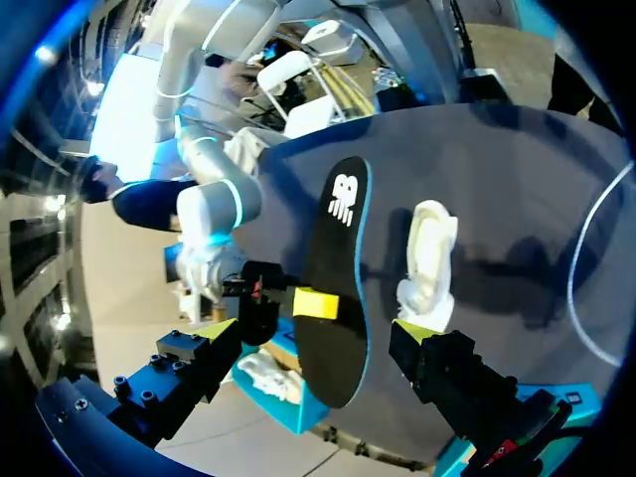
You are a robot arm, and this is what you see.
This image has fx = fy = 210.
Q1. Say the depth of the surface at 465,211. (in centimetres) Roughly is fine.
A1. Its depth is about 36 centimetres.

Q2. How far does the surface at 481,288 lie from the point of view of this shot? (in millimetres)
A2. 320 millimetres from the camera.

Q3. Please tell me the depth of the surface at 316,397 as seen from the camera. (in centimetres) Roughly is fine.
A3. Roughly 18 centimetres from the viewpoint.

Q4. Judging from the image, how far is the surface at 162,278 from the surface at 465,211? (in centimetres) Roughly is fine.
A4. It comes to 251 centimetres.

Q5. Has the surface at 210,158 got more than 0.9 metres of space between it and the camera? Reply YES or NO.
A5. NO

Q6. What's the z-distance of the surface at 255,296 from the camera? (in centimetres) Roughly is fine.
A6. It's about 22 centimetres away.

